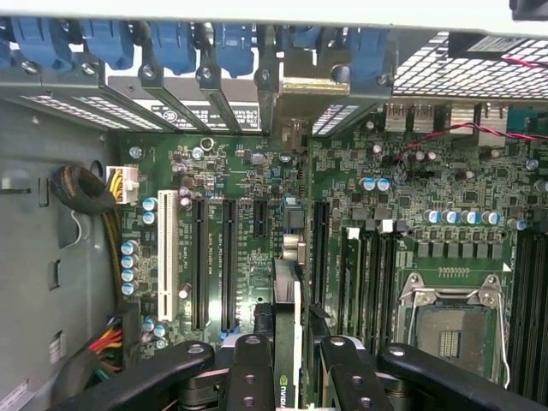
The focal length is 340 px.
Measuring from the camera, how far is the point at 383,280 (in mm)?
233

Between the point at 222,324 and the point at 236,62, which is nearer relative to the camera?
the point at 236,62

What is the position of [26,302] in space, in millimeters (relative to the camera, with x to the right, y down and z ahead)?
(-112, 43, 152)

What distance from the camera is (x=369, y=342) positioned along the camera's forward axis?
0.236 metres

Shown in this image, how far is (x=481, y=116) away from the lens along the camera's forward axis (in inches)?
7.76

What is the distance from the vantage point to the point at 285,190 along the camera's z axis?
0.229 m

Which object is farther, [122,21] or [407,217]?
[407,217]

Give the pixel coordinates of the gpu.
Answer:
(288,324)

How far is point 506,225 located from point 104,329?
27.4cm

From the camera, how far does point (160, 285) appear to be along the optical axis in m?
0.220

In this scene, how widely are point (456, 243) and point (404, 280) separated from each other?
0.043 meters

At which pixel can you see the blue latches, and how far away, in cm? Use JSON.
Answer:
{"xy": [110, 42], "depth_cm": 10.3}

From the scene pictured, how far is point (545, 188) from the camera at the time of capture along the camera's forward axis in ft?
0.753

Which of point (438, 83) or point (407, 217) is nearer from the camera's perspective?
point (438, 83)

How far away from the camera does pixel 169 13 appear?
76 mm

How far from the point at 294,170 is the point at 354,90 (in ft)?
0.369

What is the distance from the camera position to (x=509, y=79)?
0.154m

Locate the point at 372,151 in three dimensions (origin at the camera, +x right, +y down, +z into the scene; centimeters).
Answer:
(6.6, -3.9, 22.7)

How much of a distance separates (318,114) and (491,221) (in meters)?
0.156
